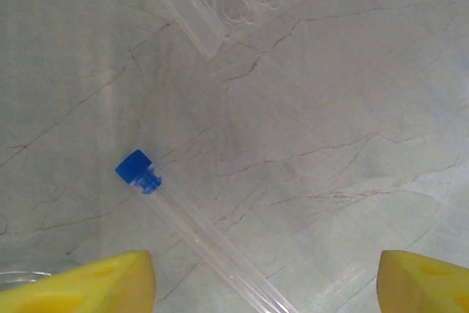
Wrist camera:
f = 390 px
So how long's the blue lid at (x=136, y=168)?
a. 2.1 cm
b. 3.7 cm
=> a. 2.1 cm
Hey, how wide's the blue lid at (x=136, y=168) in cm?
=> 1.4 cm
